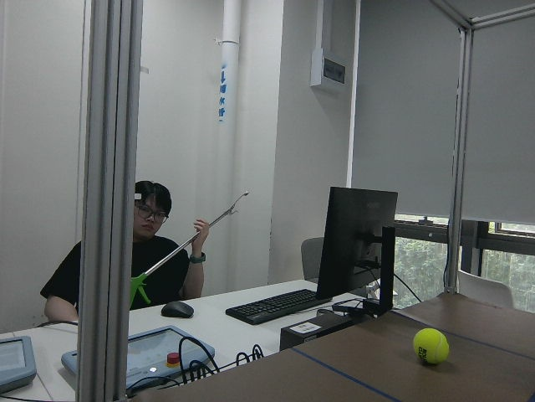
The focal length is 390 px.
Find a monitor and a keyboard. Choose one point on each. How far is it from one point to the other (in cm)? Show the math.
Monitor: at (359, 239), depth: about 123.0 cm
Keyboard: at (268, 309), depth: about 133.5 cm
Difference in the image plane: about 38.3 cm
Depth difference = 133.5 - 123.0 = 10.5 cm
Distance = sqrt(difference in the image plane^2 + depth difference^2) = sqrt(38.3^2 + 10.5^2) = 39.7 cm
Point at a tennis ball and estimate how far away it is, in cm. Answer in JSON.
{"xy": [430, 342], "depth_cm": 77.7}
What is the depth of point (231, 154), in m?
2.74
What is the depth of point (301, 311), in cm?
139.9
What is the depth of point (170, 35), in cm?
261.2
